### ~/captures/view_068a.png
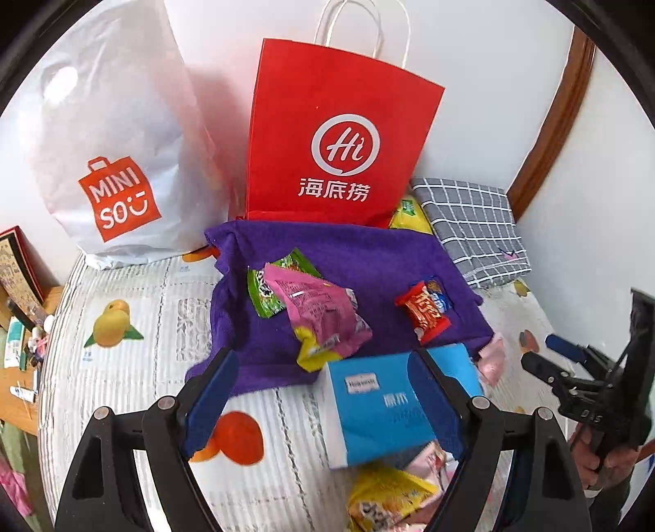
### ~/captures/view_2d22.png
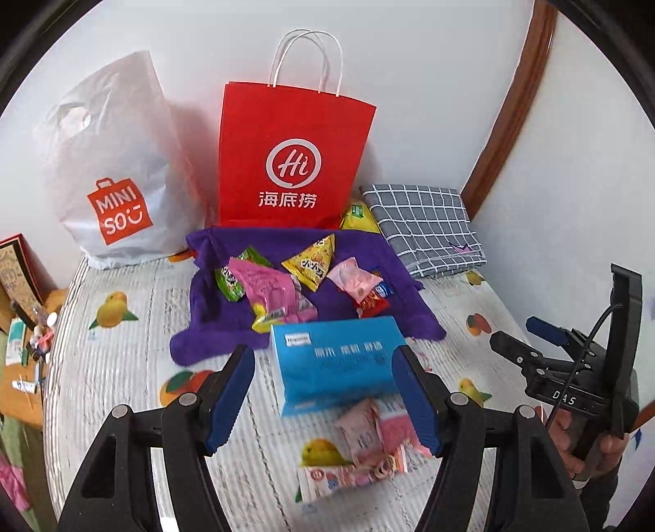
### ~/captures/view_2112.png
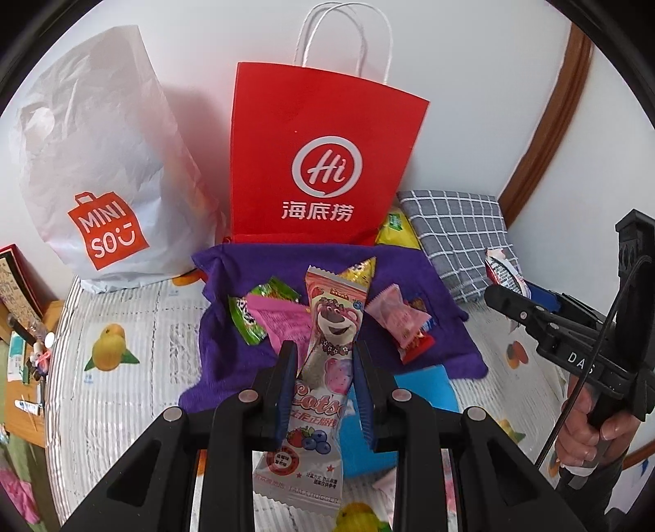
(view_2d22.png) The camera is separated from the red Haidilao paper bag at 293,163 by 14 inches.
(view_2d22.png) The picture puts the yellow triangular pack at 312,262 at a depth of 15 inches.
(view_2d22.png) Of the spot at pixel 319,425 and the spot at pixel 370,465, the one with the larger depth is the spot at pixel 319,425.
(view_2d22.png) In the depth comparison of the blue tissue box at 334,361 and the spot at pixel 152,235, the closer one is the blue tissue box at 334,361.
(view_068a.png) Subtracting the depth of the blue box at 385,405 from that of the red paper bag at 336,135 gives 3 inches.
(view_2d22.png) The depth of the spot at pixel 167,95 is 10 inches.
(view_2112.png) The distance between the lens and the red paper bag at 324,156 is 10 inches.
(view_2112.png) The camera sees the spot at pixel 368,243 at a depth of 16 inches.
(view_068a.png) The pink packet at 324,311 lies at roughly 9 inches from the camera.
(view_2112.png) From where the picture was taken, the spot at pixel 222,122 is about 11 inches away.
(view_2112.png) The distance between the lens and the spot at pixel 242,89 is 7 inches.
